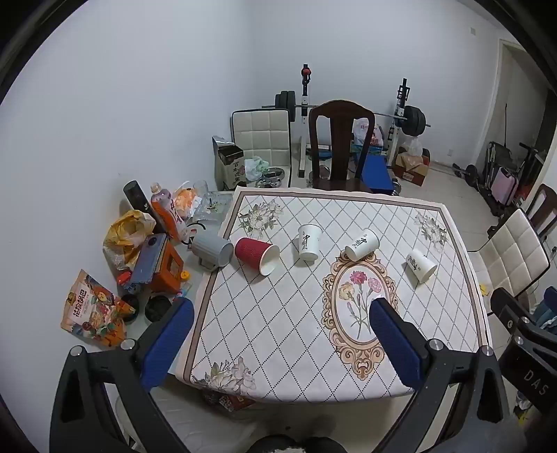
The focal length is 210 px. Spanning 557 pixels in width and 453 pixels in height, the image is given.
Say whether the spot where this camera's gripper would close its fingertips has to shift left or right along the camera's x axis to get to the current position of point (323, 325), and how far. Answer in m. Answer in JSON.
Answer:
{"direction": "right", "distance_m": 0.106}

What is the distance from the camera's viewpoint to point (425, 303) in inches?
18.87

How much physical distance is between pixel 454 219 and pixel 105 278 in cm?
256.2

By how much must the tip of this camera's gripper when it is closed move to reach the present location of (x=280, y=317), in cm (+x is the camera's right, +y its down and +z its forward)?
(0.0, 16.6, 36.7)

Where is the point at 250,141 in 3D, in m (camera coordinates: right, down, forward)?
(-0.207, -0.657, 1.377)

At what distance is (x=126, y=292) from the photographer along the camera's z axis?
1.742ft

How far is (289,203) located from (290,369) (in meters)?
0.539

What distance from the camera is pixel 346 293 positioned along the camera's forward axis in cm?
52.7

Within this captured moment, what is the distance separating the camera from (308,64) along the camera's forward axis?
1.584 m

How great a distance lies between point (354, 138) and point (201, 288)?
2.029m

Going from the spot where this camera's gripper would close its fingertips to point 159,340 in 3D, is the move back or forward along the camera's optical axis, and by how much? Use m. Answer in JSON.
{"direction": "back", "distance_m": 0.051}

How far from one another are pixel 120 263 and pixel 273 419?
100.8 cm

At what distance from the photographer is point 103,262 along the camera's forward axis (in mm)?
450

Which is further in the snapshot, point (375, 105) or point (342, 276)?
point (375, 105)

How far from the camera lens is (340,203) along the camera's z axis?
746 mm

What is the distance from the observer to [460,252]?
0.570 metres

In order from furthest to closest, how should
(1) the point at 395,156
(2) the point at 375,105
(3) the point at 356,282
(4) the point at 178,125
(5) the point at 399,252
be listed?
(1) the point at 395,156, (2) the point at 375,105, (4) the point at 178,125, (5) the point at 399,252, (3) the point at 356,282

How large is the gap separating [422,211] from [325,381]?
70.6cm

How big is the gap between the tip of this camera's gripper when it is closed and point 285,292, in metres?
0.426

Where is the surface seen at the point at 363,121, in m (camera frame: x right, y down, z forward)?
(0.847, -1.162, 1.817)

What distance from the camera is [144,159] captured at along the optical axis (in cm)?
59.1

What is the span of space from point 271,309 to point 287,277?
3.97 inches

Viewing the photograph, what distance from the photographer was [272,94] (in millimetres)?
1875

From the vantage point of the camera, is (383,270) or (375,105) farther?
(375,105)

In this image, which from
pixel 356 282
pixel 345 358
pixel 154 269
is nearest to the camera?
pixel 345 358

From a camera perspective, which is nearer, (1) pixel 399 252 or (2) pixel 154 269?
(2) pixel 154 269

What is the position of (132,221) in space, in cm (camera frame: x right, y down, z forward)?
(-42.0, -4.1, 50.0)
